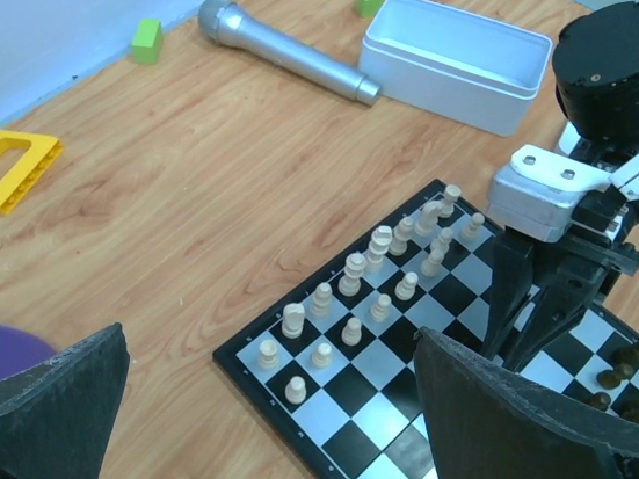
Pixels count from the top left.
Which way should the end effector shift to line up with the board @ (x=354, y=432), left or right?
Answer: right
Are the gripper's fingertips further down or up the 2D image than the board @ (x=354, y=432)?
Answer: up
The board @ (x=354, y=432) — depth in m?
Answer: 0.372 metres
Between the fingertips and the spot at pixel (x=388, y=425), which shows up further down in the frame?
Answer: the spot at pixel (x=388, y=425)
